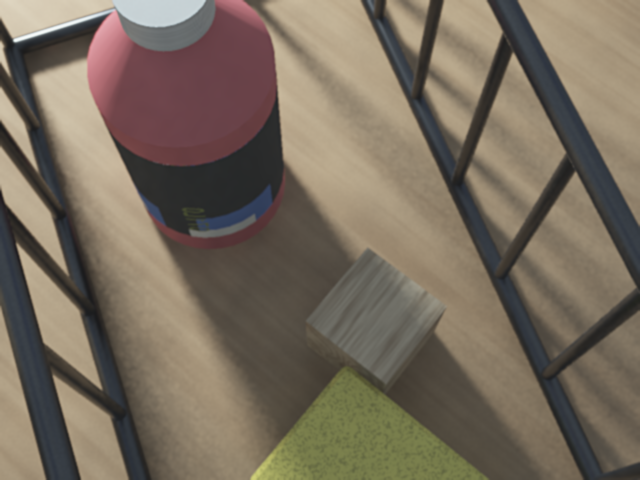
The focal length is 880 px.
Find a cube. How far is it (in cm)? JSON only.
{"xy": [373, 321], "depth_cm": 33.5}
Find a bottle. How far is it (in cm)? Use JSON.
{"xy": [193, 114], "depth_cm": 28.6}
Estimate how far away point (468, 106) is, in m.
0.410
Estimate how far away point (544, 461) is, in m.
0.355
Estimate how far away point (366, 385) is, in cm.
33.4
